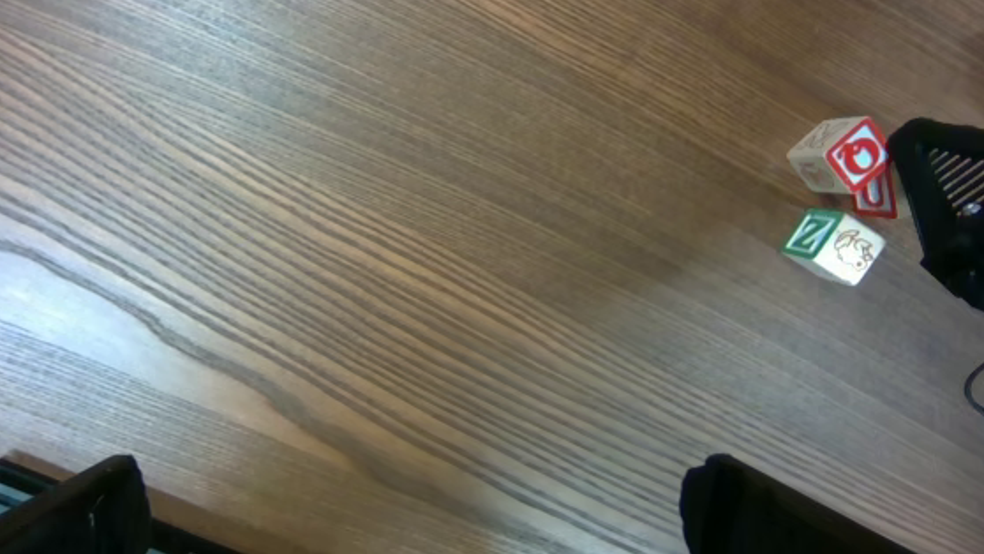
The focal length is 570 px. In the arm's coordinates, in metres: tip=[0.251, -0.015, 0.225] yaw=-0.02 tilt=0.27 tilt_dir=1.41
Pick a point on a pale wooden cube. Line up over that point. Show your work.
Pale wooden cube: pixel (833, 246)
Where the gripper would land: (406, 265)
Gap right in the image ≈ 0.230 m
Gap up in the image ≈ 0.016 m
Image right, in the arm's axes = (cos(yaw), sin(yaw)) = (cos(-0.02), sin(-0.02)) = (1.000, -0.020)
Image up, in the arm's axes = (-sin(yaw), cos(yaw)) = (0.020, 1.000)
Move = gap right · image right + gap up · image up = 0.230 · (1.000, -0.020) + 0.016 · (0.020, 1.000) = (0.230, 0.011) m
New position = tip + move = (0.251, -0.015) + (0.230, 0.011) = (0.481, -0.004) m
Distance to move = √(0.230² + 0.011²) = 0.230 m
Lined up to begin with (within 0.02 m)? 0.230 ≥ 0.02, so no
